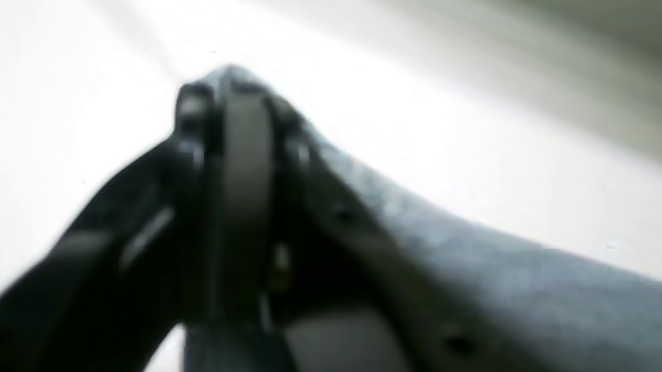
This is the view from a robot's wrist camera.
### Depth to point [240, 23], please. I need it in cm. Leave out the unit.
39.1

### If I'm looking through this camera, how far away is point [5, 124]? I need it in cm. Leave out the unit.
28.5

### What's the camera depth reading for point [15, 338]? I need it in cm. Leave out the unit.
5.7

